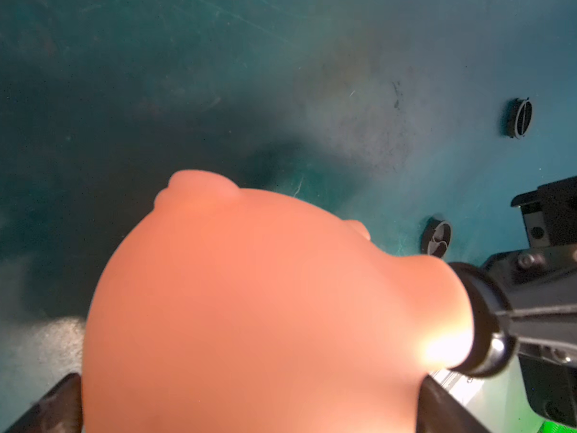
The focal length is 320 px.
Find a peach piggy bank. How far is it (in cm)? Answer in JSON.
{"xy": [267, 338], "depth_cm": 7.5}
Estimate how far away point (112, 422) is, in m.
0.074
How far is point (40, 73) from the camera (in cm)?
10.9
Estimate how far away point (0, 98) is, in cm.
10.5
